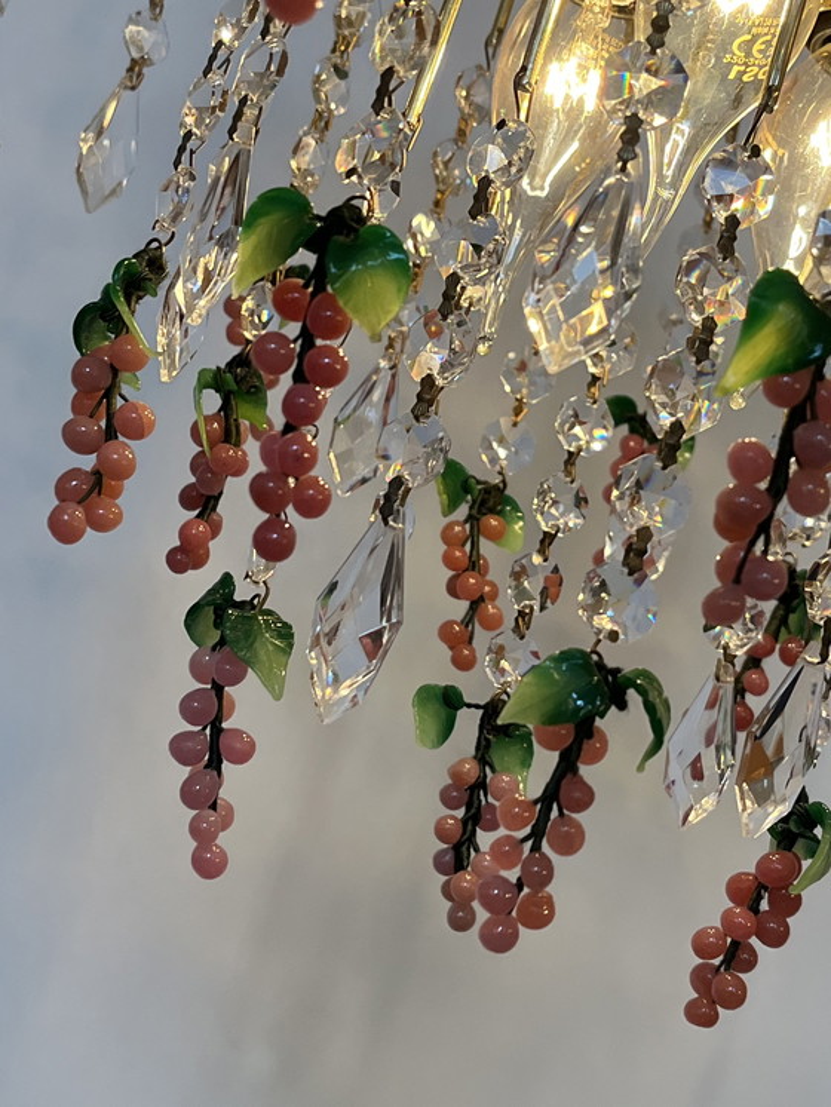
The width across the crystal pendant @ <358, 619> works out to 2.3 centimeters.
The length of the pink grape cluster @ <297, 411> is about 7.3 centimeters.
The green leaf with veins @ <260, 644> has a width of 1.9 centimeters.
At full length, the crystal pendant @ <358, 619> measures close to 6.1 centimeters.
A grasp on the green glass leaf @ <370, 275> requires a jaw opening of about 2.2 centimeters.
The green glass leaf @ <370, 275> lies at a distance from the crystal pendant @ <358, 619> of about 9.2 centimeters.
The 3D distance between the pink grape cluster @ <297, 411> and the green leaf with veins @ <260, 644> comes to 12.7 centimeters.
Of the green leaf with veins @ <260, 644> and the green glass leaf @ <370, 275>, the camera is farther from the green leaf with veins.
